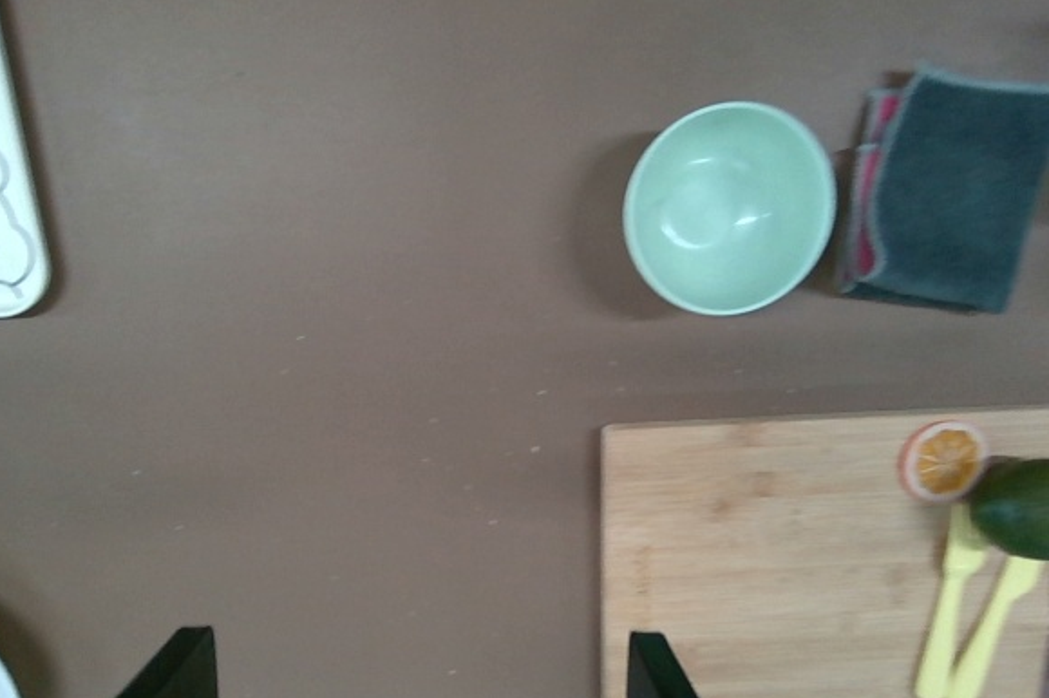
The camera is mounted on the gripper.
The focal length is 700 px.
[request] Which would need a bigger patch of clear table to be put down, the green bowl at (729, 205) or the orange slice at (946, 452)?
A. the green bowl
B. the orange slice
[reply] A
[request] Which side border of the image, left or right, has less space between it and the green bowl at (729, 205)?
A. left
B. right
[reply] B
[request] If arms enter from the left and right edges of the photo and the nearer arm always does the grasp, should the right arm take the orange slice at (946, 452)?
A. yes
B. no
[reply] A
